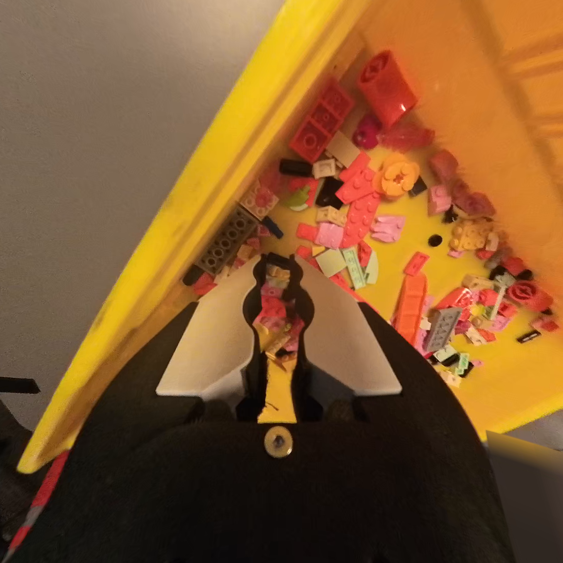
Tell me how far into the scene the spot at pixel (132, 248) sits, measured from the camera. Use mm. roughly 152 mm
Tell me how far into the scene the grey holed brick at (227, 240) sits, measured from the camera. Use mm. roughly 133 mm
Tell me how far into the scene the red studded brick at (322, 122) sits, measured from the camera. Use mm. roughly 114 mm
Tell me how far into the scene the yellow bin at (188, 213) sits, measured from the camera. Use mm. roughly 42 mm
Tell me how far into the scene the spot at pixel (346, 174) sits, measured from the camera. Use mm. roughly 127 mm
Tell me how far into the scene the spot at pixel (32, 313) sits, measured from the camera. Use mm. roughly 174 mm
